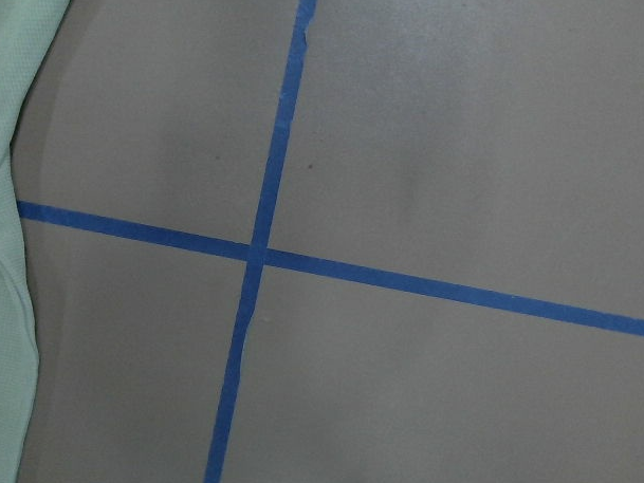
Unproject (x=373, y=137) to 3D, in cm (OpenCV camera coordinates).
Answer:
(3.1, -6.1, 28.8)

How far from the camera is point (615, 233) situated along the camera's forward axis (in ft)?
0.96

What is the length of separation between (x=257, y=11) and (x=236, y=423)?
9.61 inches

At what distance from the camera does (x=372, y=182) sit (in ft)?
0.95

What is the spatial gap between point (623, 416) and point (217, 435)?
249mm

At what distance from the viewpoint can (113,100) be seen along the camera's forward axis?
0.938 feet

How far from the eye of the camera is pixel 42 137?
0.29 metres

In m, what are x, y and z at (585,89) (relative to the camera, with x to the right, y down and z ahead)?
(0.157, -0.091, 0.289)

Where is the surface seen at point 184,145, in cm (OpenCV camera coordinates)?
(-8.0, -5.6, 28.7)

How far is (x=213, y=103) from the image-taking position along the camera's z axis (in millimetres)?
286

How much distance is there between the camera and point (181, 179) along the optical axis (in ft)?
0.94

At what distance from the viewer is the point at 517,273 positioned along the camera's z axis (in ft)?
0.96

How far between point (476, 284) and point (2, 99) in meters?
0.29

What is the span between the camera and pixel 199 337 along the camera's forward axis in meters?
0.29

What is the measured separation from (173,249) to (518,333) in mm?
212

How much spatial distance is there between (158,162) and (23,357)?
0.14 metres

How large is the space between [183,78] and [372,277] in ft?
0.53

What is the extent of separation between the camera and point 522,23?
0.938 ft
